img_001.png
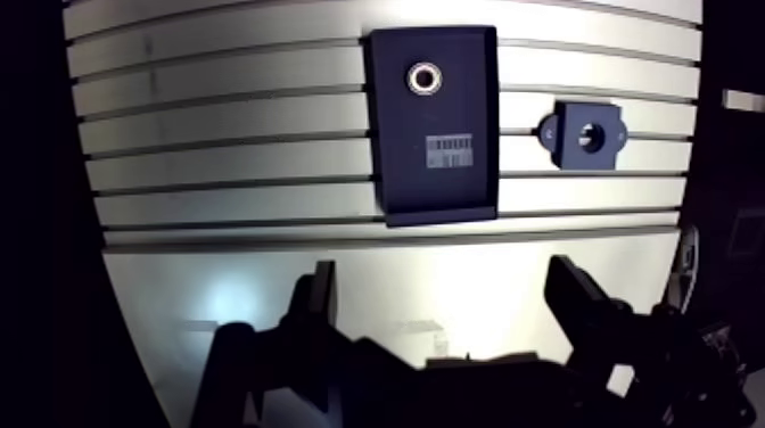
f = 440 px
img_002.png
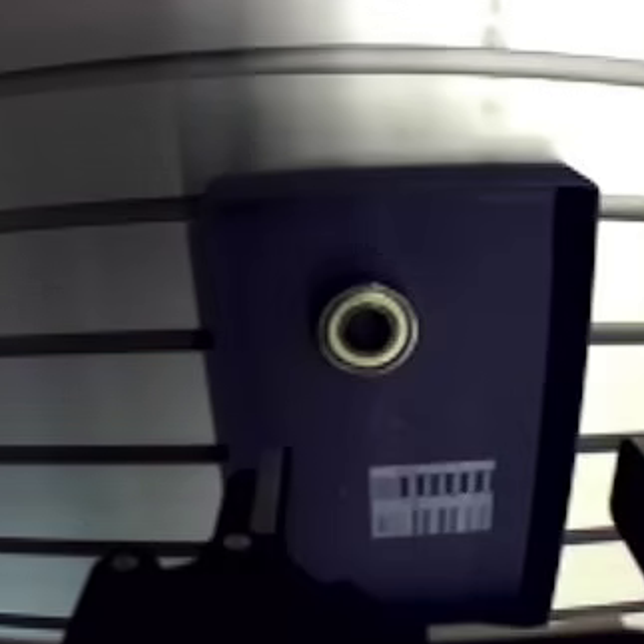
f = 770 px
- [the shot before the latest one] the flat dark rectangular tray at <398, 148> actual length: 21.1 cm
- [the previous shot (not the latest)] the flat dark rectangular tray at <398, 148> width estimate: 13.5 cm
